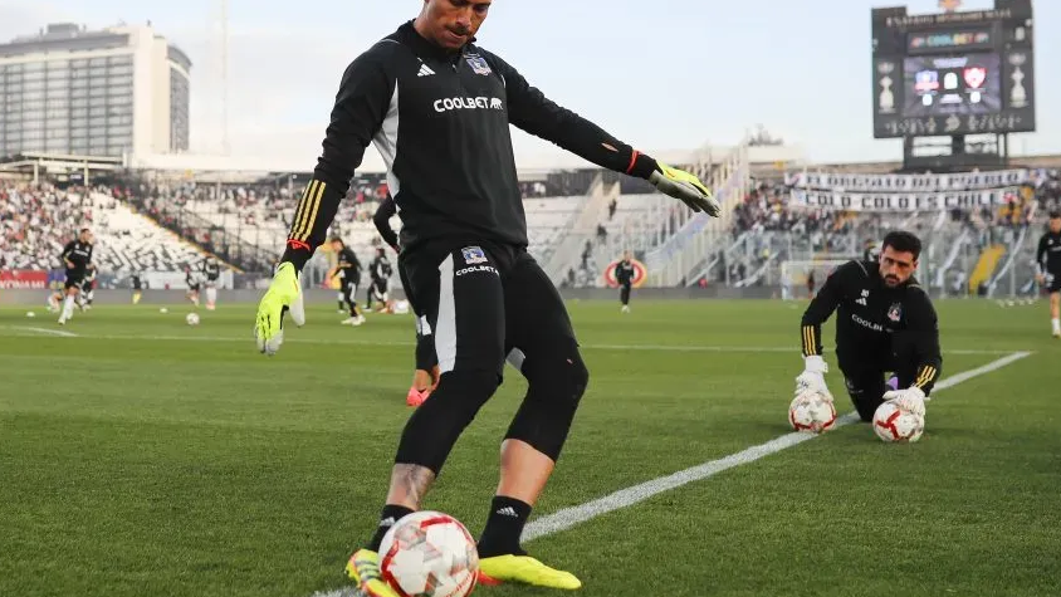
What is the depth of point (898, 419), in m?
7.56
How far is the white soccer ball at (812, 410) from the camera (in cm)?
804.7
